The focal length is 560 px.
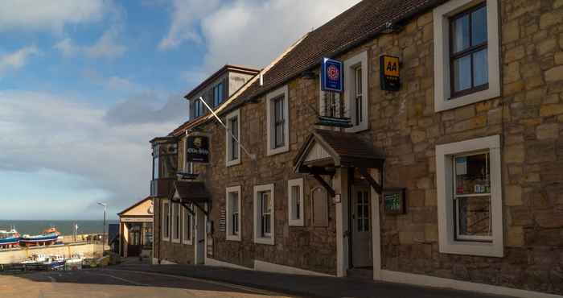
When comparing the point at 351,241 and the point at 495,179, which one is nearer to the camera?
the point at 495,179

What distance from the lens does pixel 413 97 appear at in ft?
37.7

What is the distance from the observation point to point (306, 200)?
50.3 feet

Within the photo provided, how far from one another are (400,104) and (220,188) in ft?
36.8

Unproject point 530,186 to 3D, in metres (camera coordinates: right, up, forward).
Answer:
(3.95, -0.59, 8.84)

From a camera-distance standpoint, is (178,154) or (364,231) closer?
(364,231)

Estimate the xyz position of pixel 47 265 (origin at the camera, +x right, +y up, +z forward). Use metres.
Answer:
(-19.92, -9.91, 47.53)

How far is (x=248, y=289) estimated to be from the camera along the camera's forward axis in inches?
499

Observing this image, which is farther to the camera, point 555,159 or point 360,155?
point 360,155

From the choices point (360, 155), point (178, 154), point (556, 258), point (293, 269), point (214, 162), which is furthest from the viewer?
point (178, 154)

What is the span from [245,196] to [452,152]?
1008 centimetres

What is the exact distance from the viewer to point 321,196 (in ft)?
47.8

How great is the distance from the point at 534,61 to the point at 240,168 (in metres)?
12.3

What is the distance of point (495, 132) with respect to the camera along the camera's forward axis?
31.1 ft

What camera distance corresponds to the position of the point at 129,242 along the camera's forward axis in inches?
1871

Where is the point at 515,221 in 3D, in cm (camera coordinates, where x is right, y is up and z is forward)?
(380, -118, 904)

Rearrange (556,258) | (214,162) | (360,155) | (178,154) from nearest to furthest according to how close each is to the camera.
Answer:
(556,258)
(360,155)
(214,162)
(178,154)

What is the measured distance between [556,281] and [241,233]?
12401mm

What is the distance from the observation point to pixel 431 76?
1102cm

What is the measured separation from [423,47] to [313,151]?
11.2 ft

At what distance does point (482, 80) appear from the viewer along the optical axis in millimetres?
10070

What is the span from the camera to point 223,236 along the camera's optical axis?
2111cm

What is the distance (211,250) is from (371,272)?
1064cm
